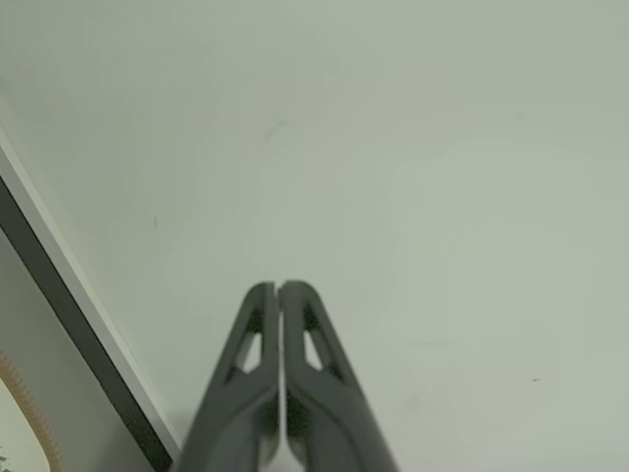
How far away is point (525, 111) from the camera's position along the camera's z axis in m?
0.56

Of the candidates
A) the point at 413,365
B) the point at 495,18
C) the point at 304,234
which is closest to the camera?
the point at 495,18

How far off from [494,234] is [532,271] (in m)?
0.07

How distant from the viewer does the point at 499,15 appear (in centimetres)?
52.2

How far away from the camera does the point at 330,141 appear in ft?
1.94

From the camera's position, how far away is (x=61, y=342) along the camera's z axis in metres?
0.74

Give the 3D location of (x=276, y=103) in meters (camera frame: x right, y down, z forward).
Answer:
(-0.040, -0.137, 0.574)

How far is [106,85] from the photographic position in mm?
574

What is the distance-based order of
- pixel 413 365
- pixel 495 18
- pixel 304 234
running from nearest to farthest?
pixel 495 18, pixel 304 234, pixel 413 365

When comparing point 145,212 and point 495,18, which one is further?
point 145,212

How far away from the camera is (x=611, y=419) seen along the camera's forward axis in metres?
0.76

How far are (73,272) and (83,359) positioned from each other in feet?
0.51

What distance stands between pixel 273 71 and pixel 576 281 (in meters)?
0.42

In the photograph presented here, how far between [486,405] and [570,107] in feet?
1.35

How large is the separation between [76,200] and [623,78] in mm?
597

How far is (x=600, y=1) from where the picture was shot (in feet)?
1.68

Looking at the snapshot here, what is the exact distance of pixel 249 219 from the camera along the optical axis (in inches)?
25.42

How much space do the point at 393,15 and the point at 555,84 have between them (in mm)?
169

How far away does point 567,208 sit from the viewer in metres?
0.61

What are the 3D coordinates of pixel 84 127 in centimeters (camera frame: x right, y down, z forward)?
(-25.6, -12.2, 59.9)

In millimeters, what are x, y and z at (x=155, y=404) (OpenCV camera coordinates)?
(-240, 256, 811)

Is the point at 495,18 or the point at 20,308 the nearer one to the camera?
the point at 495,18
